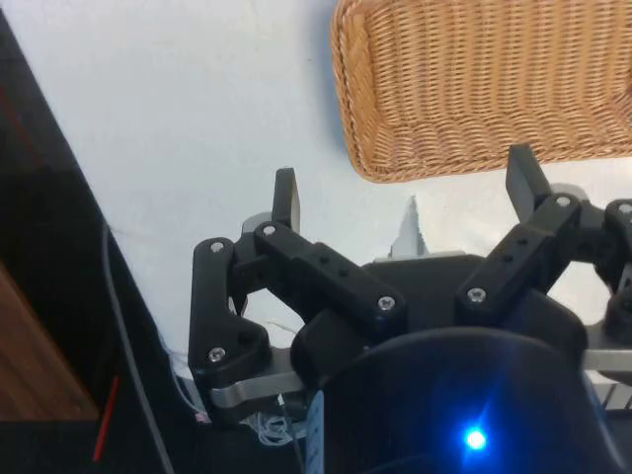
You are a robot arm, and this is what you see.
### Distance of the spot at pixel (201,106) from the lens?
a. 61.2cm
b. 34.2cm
a

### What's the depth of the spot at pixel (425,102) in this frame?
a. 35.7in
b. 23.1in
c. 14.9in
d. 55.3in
b

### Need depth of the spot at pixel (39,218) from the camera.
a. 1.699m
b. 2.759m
a

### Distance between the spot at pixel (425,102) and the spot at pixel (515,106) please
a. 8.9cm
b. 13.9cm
a

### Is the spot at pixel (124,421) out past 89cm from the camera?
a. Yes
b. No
a

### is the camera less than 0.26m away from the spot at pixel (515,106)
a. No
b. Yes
a

